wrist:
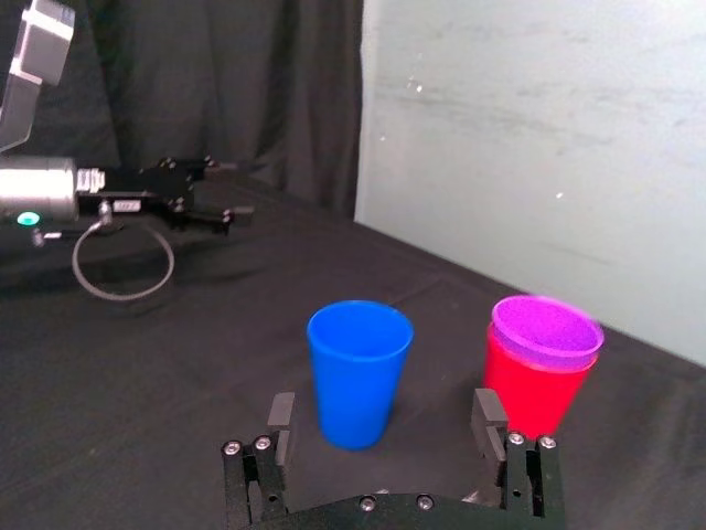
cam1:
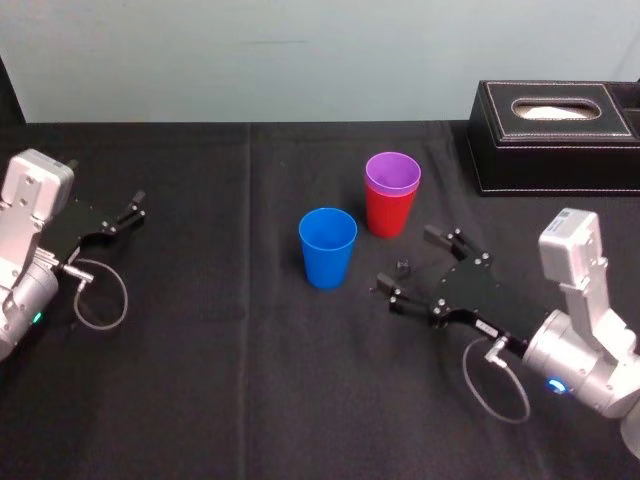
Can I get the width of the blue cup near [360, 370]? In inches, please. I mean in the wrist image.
2.2 inches

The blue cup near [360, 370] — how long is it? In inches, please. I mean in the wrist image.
3.8 inches

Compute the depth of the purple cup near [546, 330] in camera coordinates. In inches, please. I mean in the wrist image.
11.7 inches

